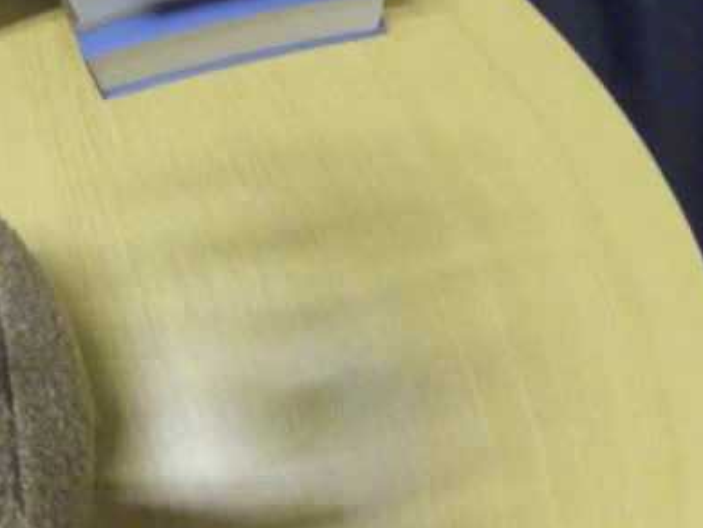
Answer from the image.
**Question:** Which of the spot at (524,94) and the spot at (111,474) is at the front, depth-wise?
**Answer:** the spot at (111,474)

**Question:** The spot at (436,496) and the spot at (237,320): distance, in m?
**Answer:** about 0.119m

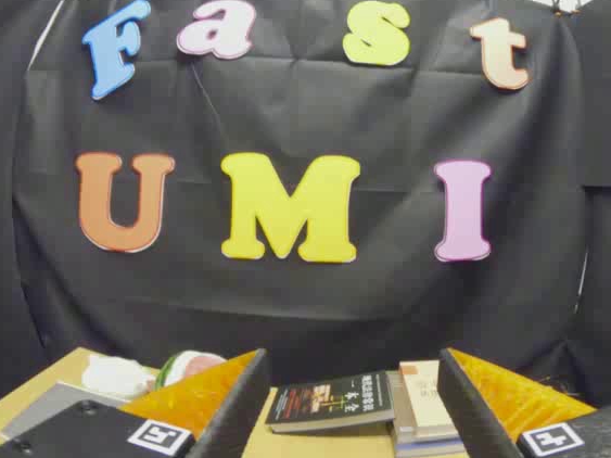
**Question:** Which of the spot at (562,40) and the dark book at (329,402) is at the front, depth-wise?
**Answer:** the dark book at (329,402)

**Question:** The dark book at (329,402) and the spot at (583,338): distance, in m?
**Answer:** about 0.820m

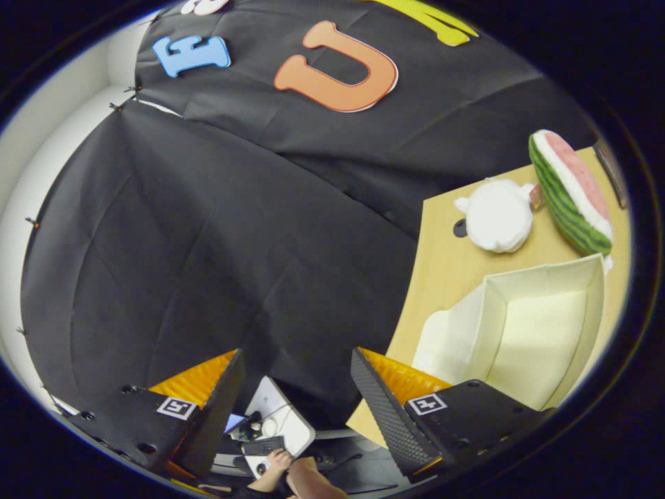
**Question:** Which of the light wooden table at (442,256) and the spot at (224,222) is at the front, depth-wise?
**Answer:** the light wooden table at (442,256)

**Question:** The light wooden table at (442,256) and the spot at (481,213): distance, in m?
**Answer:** about 0.219m

